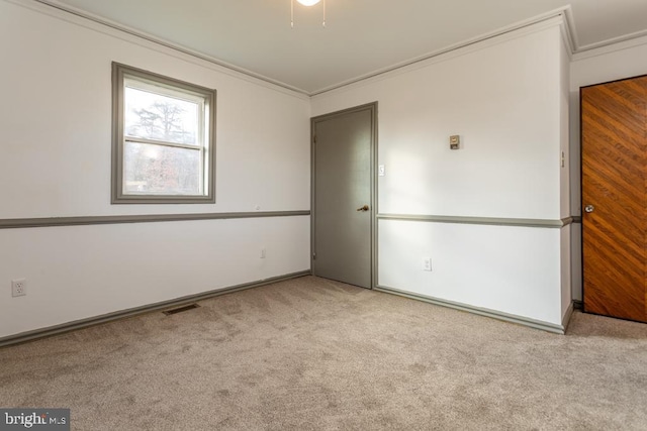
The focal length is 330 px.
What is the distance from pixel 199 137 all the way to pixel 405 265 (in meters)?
2.55

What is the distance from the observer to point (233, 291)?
3.62 metres

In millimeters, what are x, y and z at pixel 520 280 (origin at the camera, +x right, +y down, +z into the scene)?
(1636, 538, 2717)

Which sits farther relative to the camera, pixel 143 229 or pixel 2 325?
pixel 143 229

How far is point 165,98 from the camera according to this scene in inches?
124

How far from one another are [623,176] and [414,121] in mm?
1830

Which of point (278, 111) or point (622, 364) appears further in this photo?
point (278, 111)

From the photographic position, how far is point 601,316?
2898mm

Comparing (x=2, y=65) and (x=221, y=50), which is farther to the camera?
(x=221, y=50)

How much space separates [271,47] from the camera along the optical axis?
3.13 meters

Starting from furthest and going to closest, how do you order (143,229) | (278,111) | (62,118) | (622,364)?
(278,111), (143,229), (62,118), (622,364)

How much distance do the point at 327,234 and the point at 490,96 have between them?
2.39 meters

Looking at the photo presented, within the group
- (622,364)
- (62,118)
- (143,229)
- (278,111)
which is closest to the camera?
(622,364)

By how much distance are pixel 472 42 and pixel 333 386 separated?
9.95 ft

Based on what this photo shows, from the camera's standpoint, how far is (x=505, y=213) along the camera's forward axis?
9.14 feet

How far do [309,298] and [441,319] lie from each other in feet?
4.27

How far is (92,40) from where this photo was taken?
262 cm

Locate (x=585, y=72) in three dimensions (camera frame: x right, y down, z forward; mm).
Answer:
(2475, -1355, 3082)

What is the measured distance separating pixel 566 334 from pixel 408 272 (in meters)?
1.38

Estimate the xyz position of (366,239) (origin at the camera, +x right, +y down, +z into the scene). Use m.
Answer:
(0.50, 0.28, 3.82)

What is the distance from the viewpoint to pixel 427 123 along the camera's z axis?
328 cm

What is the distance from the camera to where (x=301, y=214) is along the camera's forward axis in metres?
4.37

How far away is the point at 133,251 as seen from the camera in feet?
9.47
